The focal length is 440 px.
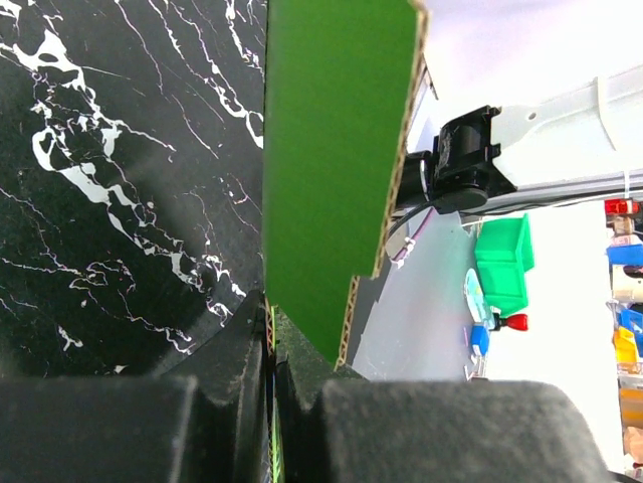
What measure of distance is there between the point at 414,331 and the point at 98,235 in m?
0.461

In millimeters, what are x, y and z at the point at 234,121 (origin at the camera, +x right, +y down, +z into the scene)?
(-68, -93, 331)

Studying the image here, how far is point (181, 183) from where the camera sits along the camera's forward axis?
0.283 m

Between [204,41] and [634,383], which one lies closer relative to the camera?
[204,41]

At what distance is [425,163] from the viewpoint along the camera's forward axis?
0.483 metres

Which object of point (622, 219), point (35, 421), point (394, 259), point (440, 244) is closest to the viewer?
point (35, 421)

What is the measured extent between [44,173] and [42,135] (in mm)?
20

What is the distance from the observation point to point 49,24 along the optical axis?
0.705 ft

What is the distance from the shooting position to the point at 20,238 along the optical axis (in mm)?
195

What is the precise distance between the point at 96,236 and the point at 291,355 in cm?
18.5

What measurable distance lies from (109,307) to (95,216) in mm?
51

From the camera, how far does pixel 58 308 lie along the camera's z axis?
0.208 metres

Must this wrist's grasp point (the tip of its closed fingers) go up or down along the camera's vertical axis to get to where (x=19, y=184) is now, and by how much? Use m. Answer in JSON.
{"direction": "up", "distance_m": 0.047}

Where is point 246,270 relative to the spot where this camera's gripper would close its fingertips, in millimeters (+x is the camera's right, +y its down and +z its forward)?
(-40, 3, 182)

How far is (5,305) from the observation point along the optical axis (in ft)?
0.613

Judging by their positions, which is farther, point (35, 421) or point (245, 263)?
point (245, 263)

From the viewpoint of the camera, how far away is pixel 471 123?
0.448m

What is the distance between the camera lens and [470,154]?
1.419 feet

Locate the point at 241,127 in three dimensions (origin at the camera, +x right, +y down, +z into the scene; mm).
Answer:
(-64, -90, 338)

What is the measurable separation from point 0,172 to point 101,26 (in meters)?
0.109

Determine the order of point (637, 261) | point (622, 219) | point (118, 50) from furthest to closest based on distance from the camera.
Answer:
point (622, 219) → point (637, 261) → point (118, 50)

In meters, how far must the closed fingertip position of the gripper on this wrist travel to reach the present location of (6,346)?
0.136

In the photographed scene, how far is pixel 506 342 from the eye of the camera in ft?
3.435

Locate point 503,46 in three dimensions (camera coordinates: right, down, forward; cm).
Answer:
(26.2, -28.2, 65.8)

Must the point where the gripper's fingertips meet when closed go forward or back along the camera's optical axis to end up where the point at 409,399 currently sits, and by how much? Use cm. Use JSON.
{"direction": "back", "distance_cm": 11.5}

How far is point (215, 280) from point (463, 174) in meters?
0.271

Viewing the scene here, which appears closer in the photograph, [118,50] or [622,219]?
[118,50]
